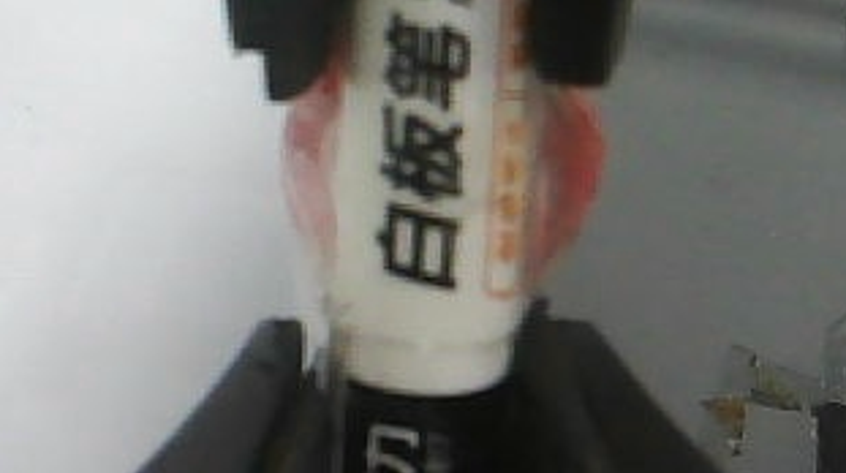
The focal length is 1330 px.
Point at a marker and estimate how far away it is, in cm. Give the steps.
Pixel: (442, 91)
Endpoints: (335, 364), (503, 379)
Apparent size = sqrt((503 - 335)^2 + (379 - 364)^2) = 169 px
Physical size: about 1.3 cm
Depth = focal length * physical size / apparent size = 1330 * 1.3 / 169 = 10.2 cm
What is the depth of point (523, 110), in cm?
9.9
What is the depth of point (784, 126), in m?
1.229
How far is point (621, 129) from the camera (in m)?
1.261
